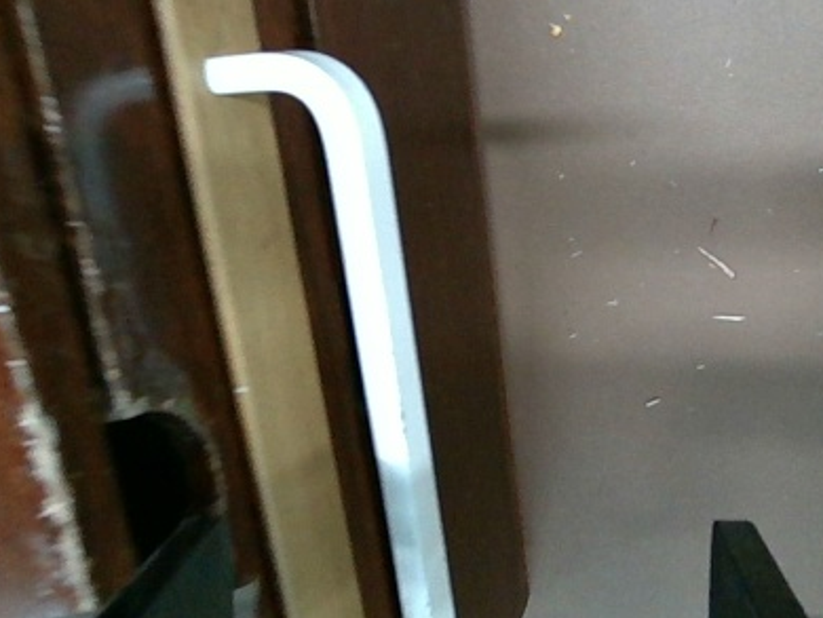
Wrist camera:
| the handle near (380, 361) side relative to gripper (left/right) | left |
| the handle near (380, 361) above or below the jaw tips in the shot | above |
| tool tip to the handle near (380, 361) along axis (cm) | 1.2 |
